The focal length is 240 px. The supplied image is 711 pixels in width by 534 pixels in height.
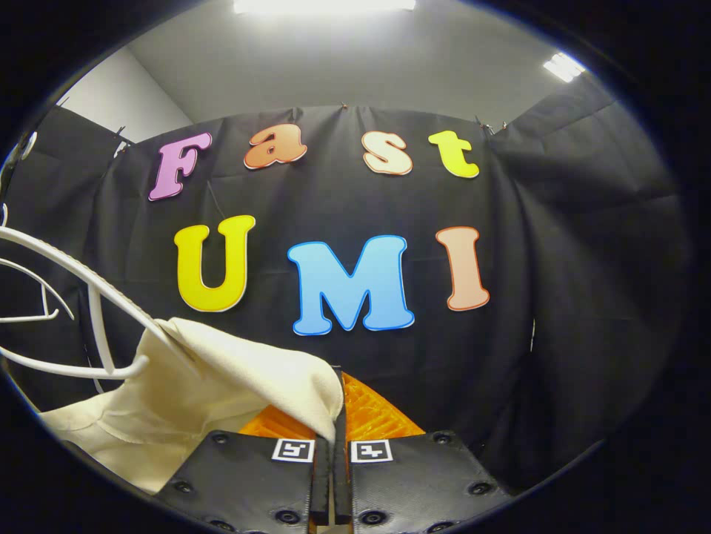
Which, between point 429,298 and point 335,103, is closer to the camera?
point 429,298

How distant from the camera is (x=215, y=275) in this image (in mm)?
609

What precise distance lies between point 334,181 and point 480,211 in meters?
0.533

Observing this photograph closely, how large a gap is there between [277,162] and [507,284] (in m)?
0.939

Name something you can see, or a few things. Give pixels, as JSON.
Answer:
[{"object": "garment", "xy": [213, 386]}]

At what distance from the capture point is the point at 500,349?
0.701 m

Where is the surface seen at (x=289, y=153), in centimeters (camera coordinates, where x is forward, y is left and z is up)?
(71.7, 21.8, 44.9)

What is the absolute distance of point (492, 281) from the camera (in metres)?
0.725

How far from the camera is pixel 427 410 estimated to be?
63.9cm

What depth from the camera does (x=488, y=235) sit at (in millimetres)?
752

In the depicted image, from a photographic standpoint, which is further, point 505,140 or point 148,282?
point 505,140

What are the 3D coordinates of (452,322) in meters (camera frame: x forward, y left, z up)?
(0.678, -0.304, -0.191)

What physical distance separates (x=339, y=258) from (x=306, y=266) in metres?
0.097

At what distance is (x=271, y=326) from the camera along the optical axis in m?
0.602

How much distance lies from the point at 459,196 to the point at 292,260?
62.6cm

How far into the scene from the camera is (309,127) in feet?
2.487

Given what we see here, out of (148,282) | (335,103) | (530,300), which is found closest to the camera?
(148,282)

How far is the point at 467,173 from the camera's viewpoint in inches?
31.26
